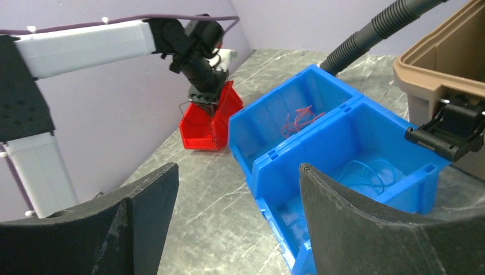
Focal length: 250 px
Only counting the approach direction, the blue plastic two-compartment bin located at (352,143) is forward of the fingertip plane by 184 mm.
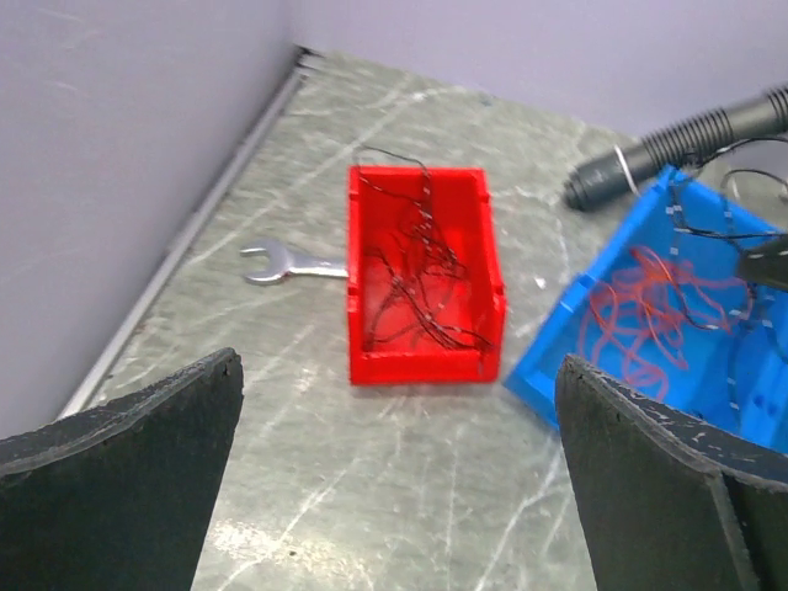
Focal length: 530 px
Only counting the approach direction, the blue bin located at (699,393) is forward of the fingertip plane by 154 mm.
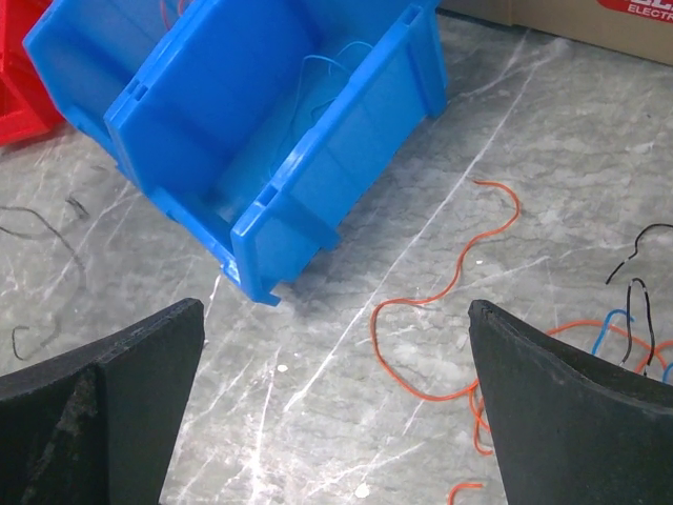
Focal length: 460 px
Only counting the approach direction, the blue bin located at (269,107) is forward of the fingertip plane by 282 mm.
